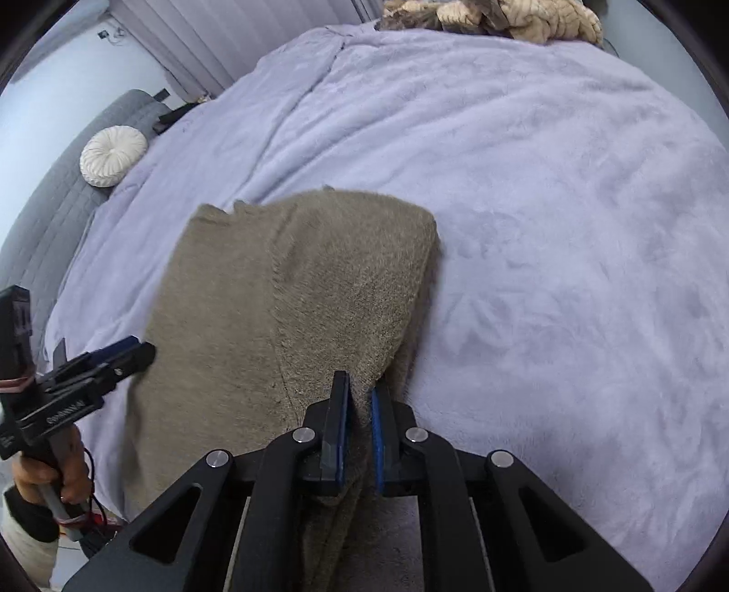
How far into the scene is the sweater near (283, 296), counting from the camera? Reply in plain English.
The camera is separated from the sweater near (283, 296) by 155mm.

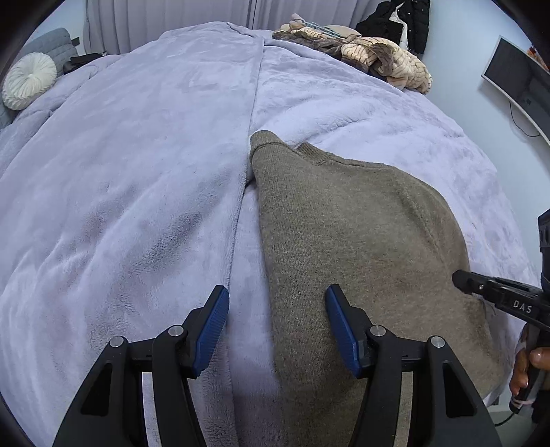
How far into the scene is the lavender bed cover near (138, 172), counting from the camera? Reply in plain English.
The camera is separated from the lavender bed cover near (138, 172) by 191mm.

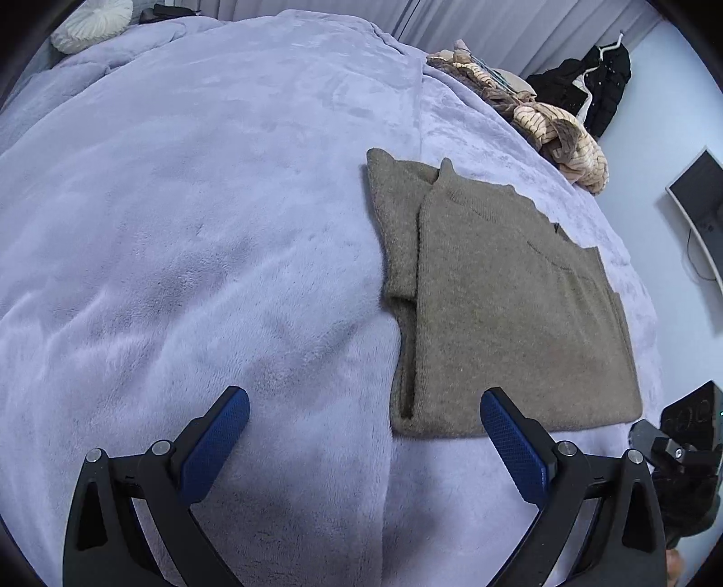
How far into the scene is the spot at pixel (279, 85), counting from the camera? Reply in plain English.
The camera is separated from the spot at pixel (279, 85) by 252mm.

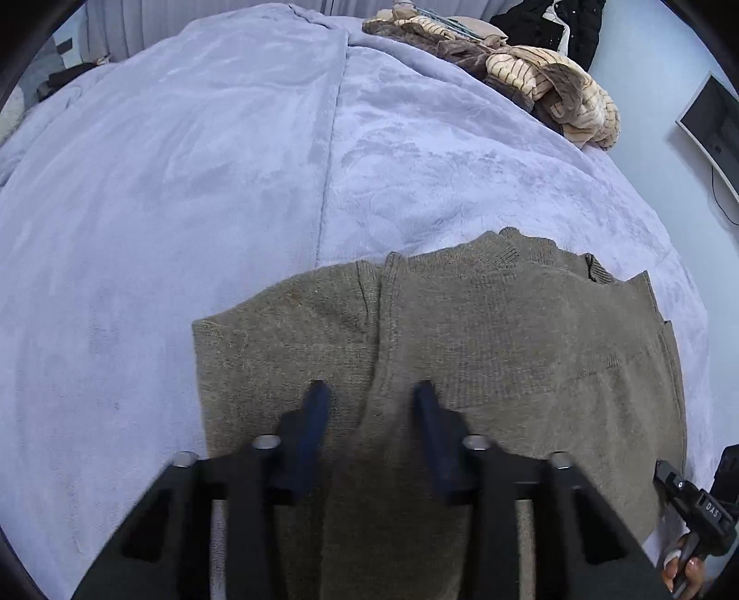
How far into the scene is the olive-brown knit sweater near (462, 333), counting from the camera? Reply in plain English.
The camera is separated from the olive-brown knit sweater near (462, 333) by 132mm.

